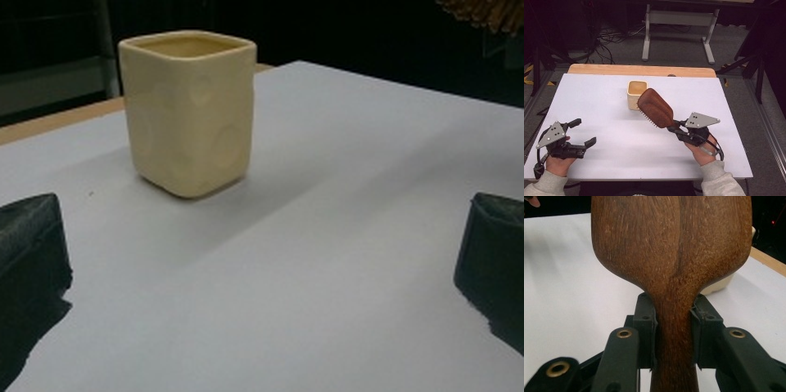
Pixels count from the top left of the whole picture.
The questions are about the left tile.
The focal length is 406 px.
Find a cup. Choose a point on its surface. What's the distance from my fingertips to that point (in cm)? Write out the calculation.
Where the fingertips would meet: pixel (251, 206), depth ≈ 10.8 cm
Cup: pixel (189, 112), depth ≈ 27.7 cm
Ahead = object depth − fingertip depth = 27.7 − 10.8 = 16.9 cm
Right of the fingertips ≈ -3.5 cm
Down from the fingertips ≈ -7.1 cm
Total distance = √(ahead² + right² + down²) = √(16.9² + (-3.5)² + (-7.1)²) = 18.7 cm
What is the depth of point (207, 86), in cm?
27.5
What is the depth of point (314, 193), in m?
0.343
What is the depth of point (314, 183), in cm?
35.7
